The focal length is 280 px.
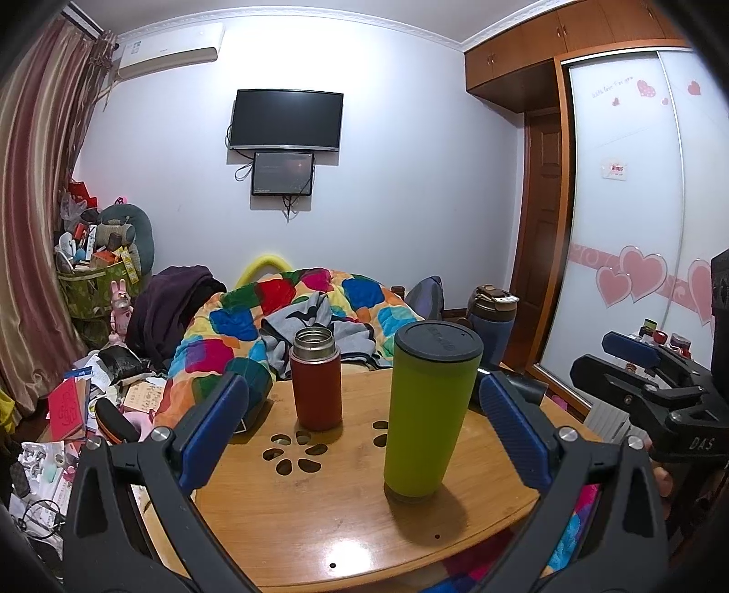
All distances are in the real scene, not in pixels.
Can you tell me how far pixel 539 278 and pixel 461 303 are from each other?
78.0cm

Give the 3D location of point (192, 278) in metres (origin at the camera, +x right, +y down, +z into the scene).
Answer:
(-0.636, -0.062, 0.894)

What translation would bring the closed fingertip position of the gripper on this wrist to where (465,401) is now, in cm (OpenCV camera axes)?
(7.5, 4.4, 5.7)

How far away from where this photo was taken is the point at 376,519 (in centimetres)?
20.6

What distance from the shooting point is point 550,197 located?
76.14 inches

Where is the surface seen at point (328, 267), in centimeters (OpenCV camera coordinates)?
(-26.5, -19.9, 202.2)

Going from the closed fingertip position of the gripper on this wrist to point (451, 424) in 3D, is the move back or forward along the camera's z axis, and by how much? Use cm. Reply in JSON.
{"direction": "forward", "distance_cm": 6.0}

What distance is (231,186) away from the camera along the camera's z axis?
162.7 cm

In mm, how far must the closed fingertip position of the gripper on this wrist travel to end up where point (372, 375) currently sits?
354

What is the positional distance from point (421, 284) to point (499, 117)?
5.869 ft

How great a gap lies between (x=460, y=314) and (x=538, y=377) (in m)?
1.13

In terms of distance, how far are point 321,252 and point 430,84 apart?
164.9 centimetres

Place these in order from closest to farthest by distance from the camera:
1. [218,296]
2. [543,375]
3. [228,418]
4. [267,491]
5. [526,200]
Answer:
[228,418]
[267,491]
[218,296]
[543,375]
[526,200]

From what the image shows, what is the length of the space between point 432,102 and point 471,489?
2.40 meters

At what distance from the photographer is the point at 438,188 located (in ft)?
6.78

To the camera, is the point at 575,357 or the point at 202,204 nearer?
the point at 575,357

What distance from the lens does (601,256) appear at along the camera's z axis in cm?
105.7

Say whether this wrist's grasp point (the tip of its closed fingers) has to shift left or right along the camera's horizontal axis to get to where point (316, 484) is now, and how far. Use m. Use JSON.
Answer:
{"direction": "left", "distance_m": 0.051}

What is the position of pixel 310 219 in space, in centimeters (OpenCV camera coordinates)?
(-37.9, -52.7, 186.8)

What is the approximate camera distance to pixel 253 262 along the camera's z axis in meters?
1.84

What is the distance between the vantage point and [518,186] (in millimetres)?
2267

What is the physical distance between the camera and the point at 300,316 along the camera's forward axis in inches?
32.95

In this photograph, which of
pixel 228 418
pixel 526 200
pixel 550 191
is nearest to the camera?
pixel 228 418

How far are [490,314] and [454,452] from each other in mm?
210

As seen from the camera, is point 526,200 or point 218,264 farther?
point 526,200

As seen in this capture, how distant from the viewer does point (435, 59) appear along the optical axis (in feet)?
5.52

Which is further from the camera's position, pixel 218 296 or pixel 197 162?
pixel 197 162
